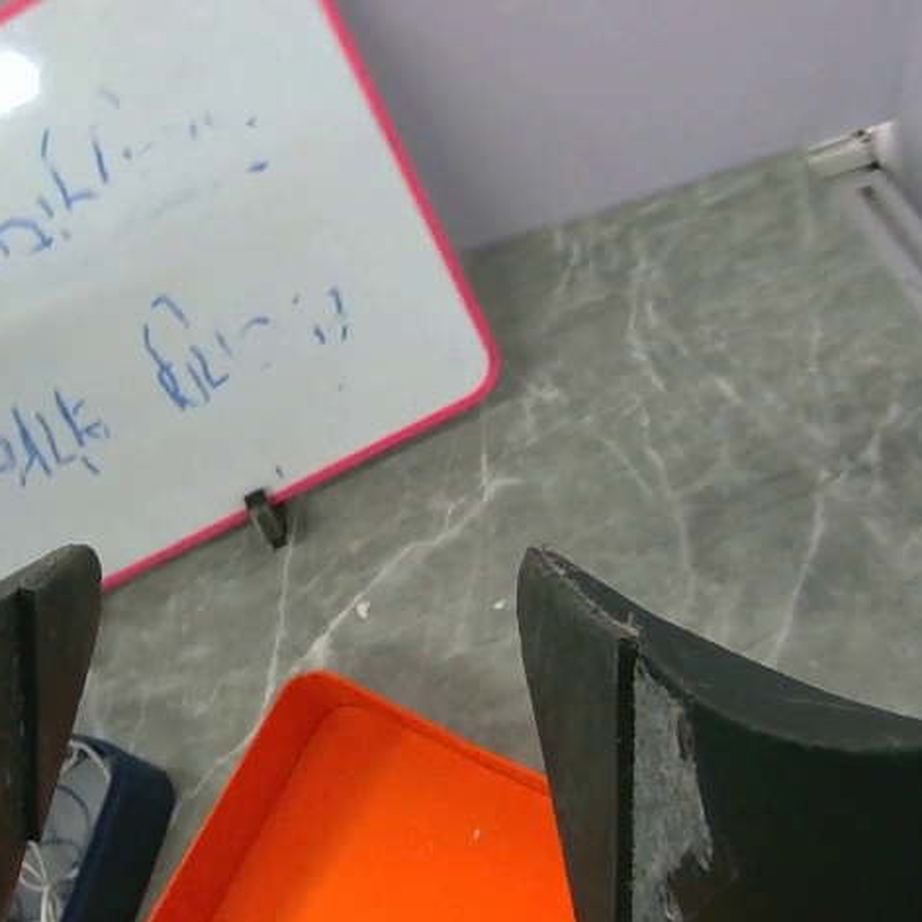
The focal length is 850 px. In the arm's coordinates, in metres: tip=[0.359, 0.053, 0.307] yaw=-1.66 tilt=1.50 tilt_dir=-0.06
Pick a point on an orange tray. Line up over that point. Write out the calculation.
Orange tray: at (376, 832)
Where the gripper would land: (541, 880)
Gap right in the picture ≈ -0.075 m
Gap up in the picture ≈ 0.024 m
Picture right, in the arm's axes = (cos(yaw), sin(yaw)) = (cos(-1.66), sin(-1.66)) = (-0.089, -0.996)
Picture up, in the arm's axes = (-sin(yaw), cos(yaw)) = (0.996, -0.089)
Move = gap right · picture right + gap up · picture up = -0.075 · (-0.089, -0.996) + 0.024 · (0.996, -0.089) = (0.031, 0.073) m
New position = tip + move = (0.359, 0.053) + (0.031, 0.073) = (0.390, 0.126) m
Distance to move = √(0.031² + 0.073²) = 0.079 m
Lined up before moving (within 0.02 m)? 0.079 ≥ 0.02, so no
